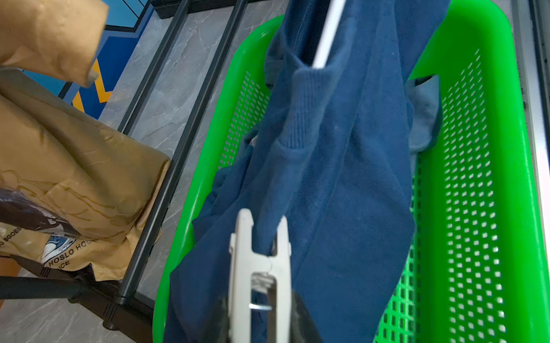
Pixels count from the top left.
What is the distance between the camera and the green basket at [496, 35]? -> 21.4 cm or so.
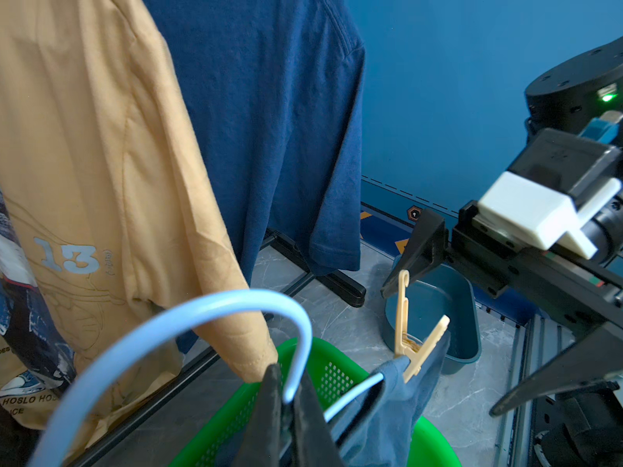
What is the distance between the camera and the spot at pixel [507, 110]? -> 55.4 cm or so.
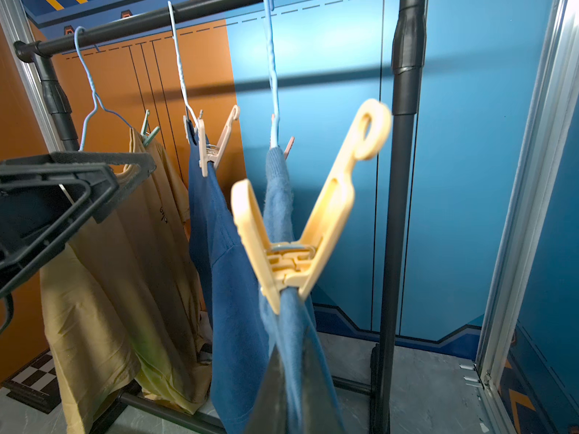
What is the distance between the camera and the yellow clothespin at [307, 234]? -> 8.2 cm or so.
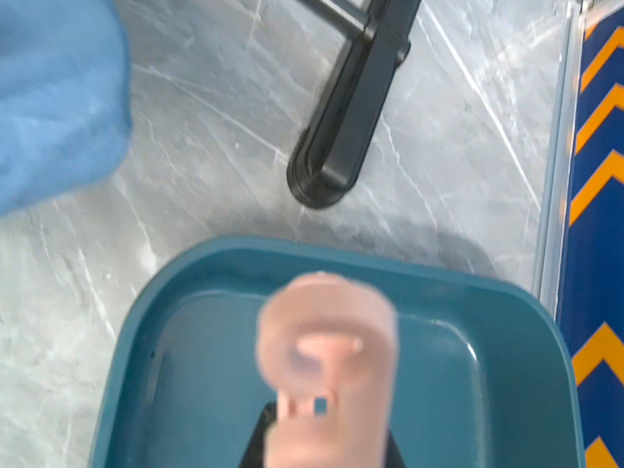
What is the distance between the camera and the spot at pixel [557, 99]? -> 42.3 cm or so.
